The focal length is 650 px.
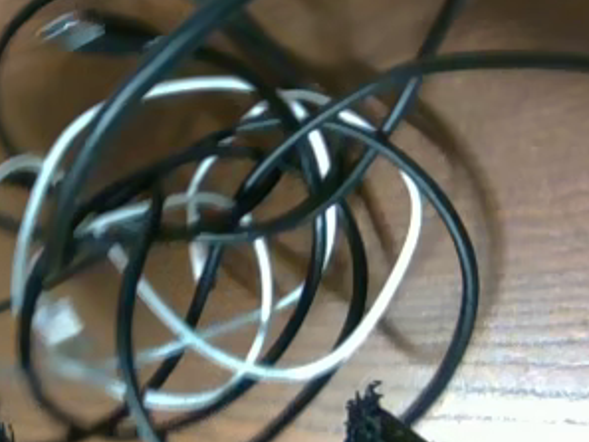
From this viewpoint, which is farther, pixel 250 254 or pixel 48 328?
pixel 48 328

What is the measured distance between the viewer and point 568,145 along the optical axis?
0.647ft

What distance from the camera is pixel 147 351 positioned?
0.269m

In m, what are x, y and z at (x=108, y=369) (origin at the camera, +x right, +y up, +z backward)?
(-0.084, -0.068, -0.281)

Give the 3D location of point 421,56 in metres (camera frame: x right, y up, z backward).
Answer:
(0.038, 0.051, -0.212)

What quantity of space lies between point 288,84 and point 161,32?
6.2cm

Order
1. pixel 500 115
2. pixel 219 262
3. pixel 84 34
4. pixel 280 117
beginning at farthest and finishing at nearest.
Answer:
pixel 84 34
pixel 219 262
pixel 280 117
pixel 500 115

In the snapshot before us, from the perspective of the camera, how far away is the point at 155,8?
0.257 metres

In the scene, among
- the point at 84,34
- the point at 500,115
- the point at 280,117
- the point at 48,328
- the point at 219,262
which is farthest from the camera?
the point at 48,328

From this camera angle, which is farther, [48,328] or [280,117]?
[48,328]

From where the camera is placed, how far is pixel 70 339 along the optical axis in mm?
291

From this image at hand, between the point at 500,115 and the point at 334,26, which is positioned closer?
the point at 500,115

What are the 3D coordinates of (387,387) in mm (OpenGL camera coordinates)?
(30, -56, -224)

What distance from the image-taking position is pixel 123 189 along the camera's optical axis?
0.245 m

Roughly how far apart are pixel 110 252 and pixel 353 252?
102mm

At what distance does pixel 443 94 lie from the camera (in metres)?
0.211

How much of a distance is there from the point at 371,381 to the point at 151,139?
0.127 m

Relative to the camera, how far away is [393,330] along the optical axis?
0.222 m

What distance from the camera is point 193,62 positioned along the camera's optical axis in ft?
0.818

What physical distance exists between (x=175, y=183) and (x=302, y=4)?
82mm

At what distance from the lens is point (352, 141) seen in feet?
0.717

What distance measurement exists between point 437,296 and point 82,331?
16.2 centimetres

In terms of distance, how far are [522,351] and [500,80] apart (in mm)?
80
